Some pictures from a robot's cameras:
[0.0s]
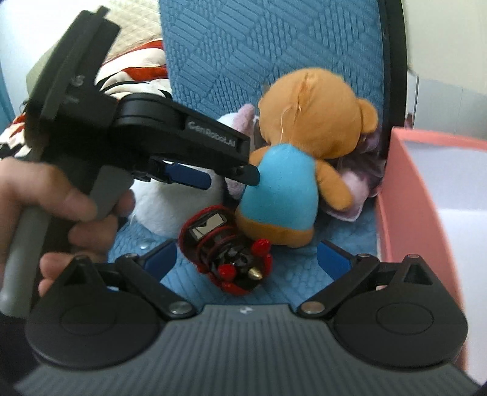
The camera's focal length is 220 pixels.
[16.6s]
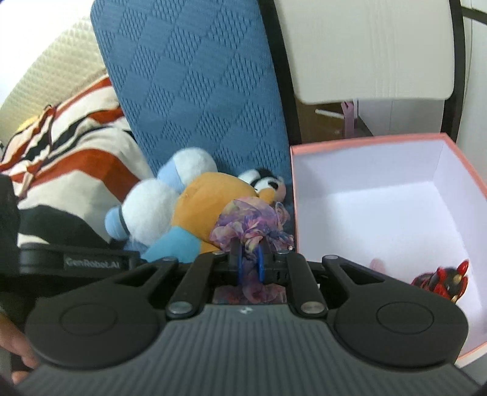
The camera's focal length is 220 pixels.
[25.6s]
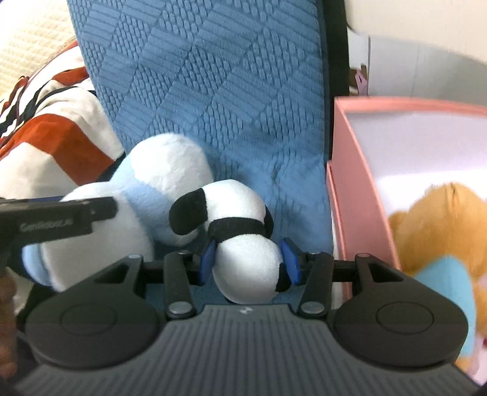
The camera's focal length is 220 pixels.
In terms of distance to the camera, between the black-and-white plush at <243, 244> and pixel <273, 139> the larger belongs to pixel <273, 139>.
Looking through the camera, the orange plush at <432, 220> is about 13.0 cm away.
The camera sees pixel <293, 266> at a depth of 9.6 cm.
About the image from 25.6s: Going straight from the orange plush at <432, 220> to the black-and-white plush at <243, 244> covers 15.1 cm.
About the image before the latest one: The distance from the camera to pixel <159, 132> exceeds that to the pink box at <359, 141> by 13.4 cm.
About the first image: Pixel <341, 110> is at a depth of 19.5 cm.
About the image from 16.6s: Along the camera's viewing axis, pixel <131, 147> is 52.0 cm out.
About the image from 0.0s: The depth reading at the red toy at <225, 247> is 19.7 cm.
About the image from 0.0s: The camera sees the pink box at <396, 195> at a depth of 18.8 cm.
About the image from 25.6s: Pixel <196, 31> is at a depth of 20.4 cm.
